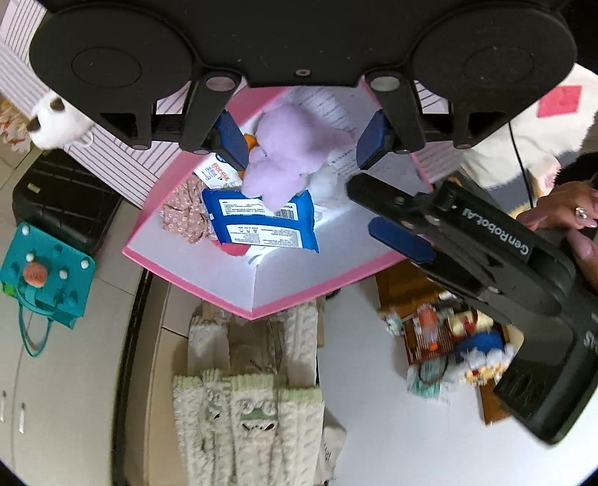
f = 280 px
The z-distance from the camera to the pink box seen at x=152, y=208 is 22.6 cm.
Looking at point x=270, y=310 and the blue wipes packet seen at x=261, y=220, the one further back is point x=270, y=310.
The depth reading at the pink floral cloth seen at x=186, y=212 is 31.0 cm.
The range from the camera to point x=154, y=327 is 100.2 cm.
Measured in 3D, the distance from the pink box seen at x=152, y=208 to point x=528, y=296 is 28.2 cm.
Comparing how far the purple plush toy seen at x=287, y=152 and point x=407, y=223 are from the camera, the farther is the purple plush toy seen at x=287, y=152.
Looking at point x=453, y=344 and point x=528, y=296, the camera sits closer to point x=528, y=296.
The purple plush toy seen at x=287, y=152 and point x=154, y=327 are 109.2 cm apart.
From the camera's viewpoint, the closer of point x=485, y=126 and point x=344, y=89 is point x=485, y=126.
